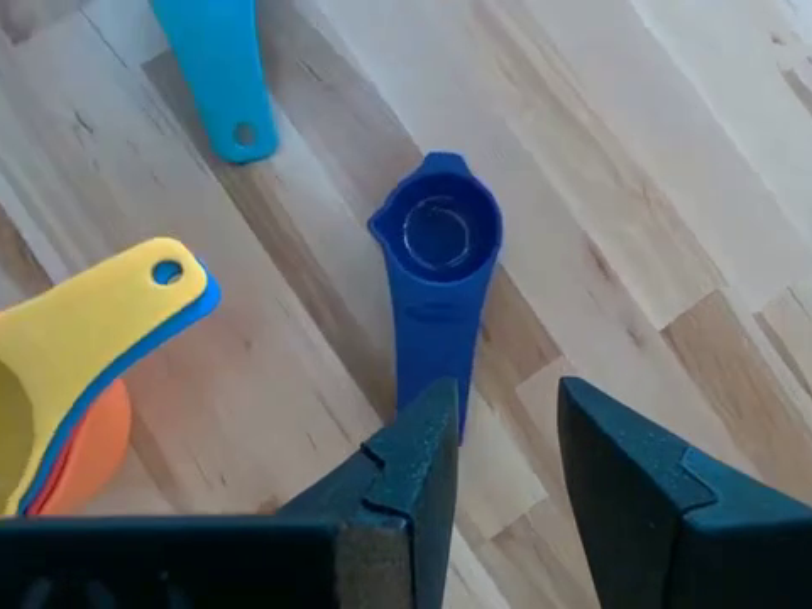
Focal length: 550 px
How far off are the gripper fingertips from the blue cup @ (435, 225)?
15.9 centimeters
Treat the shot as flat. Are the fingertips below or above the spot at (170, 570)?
above
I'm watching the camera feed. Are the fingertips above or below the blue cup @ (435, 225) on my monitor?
below
